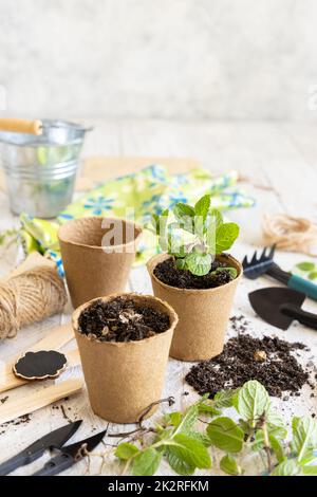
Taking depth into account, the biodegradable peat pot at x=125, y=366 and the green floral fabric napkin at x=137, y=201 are 43.0 centimetres apart.
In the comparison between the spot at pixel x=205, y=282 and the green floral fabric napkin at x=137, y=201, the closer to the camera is the spot at pixel x=205, y=282.
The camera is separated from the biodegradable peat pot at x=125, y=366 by 78.0 centimetres.
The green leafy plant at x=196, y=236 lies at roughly 85.3 centimetres from the camera.
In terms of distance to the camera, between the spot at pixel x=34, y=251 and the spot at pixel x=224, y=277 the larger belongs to the spot at pixel x=34, y=251.
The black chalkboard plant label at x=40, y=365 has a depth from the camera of 85.4 centimetres.
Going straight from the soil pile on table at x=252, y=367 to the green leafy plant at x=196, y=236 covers 11.5 centimetres.
